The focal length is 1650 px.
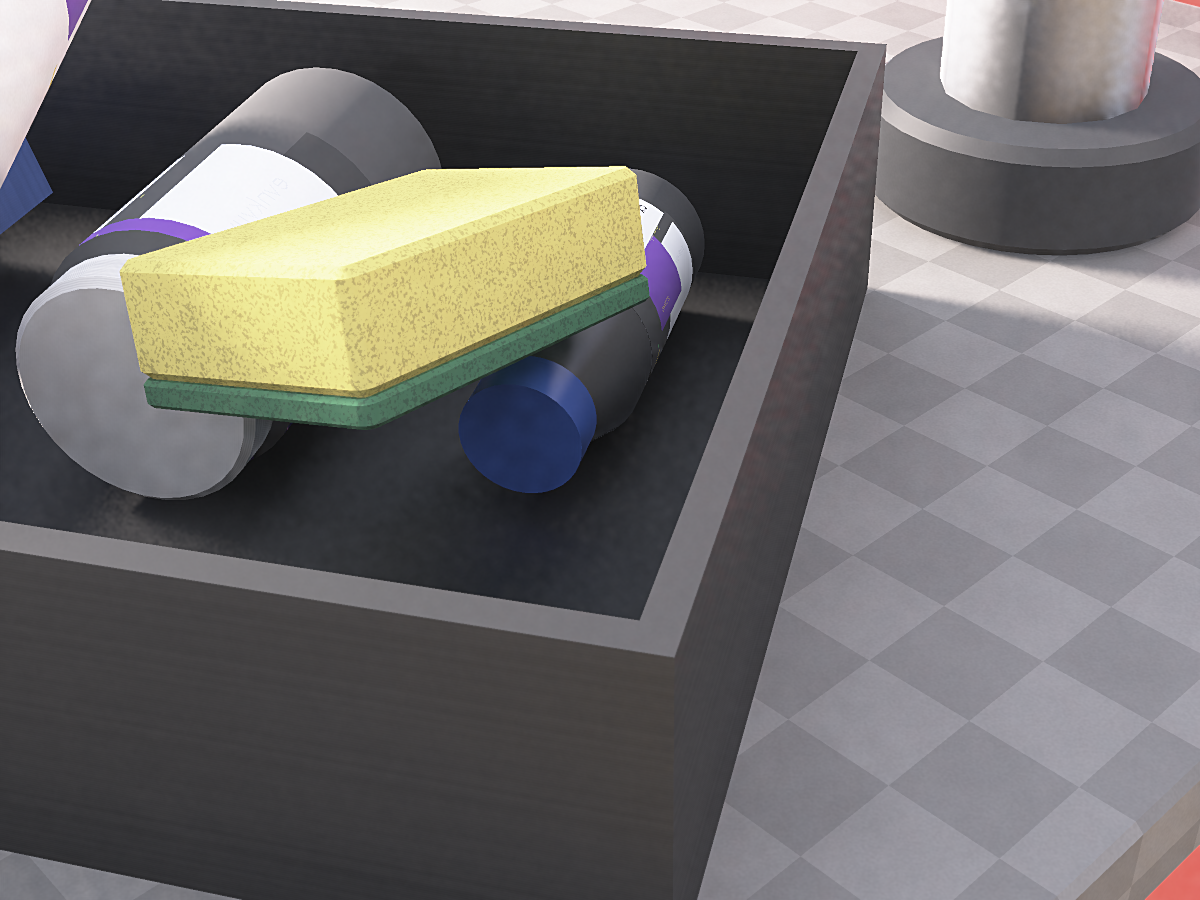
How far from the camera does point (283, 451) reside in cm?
41.9

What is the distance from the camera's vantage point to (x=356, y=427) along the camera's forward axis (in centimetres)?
30.8

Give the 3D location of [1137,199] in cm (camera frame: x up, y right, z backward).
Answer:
(7.5, 16.1, -49.5)

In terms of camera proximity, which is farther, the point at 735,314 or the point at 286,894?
the point at 735,314

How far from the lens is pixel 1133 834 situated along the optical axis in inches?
12.29

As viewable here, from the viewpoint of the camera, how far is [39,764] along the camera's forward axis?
296 millimetres

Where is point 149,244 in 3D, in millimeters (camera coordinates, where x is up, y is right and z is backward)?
(47, -103, -377)

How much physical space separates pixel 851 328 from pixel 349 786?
230 millimetres

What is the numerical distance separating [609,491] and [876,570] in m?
0.068

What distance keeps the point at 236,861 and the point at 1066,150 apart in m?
0.322

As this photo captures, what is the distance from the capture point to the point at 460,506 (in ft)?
1.306

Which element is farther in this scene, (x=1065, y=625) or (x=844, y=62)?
(x=844, y=62)

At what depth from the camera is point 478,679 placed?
25.5 centimetres

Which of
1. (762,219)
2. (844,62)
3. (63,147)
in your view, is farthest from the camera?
(63,147)

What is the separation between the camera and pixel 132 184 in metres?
0.532

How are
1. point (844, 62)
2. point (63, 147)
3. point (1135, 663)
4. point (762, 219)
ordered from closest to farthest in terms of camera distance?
point (1135, 663) → point (844, 62) → point (762, 219) → point (63, 147)

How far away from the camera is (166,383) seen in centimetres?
33.6

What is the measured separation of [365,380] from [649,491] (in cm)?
11.5

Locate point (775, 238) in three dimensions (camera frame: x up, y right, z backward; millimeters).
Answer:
(62, 51, -483)

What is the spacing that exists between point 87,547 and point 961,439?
0.773 feet

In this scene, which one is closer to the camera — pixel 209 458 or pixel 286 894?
pixel 286 894

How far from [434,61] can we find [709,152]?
0.085 m

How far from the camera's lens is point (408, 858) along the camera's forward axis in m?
0.283
